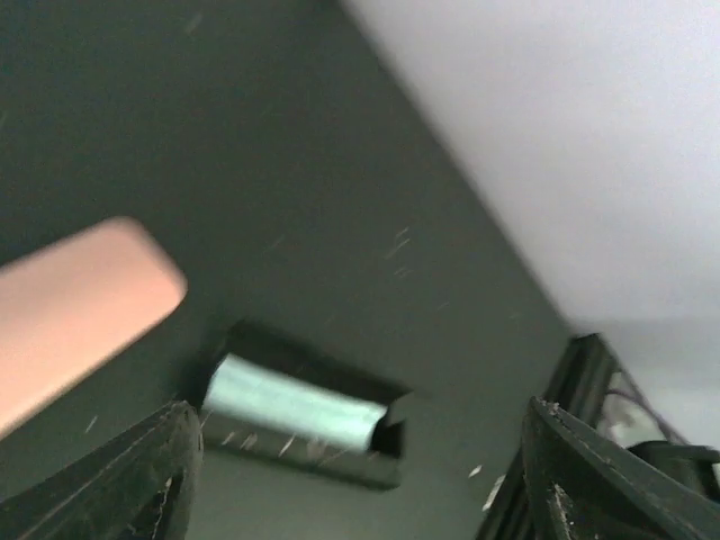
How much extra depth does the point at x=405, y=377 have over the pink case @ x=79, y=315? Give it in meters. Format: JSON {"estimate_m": 0.177}
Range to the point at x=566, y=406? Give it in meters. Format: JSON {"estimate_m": 0.552}
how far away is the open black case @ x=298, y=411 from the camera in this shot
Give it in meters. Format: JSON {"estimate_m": 0.321}
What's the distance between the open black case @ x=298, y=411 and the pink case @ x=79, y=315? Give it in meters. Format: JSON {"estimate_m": 0.156}
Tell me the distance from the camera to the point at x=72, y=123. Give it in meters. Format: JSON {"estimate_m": 0.329}
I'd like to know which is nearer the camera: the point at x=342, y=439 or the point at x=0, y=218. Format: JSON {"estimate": "point at x=0, y=218"}
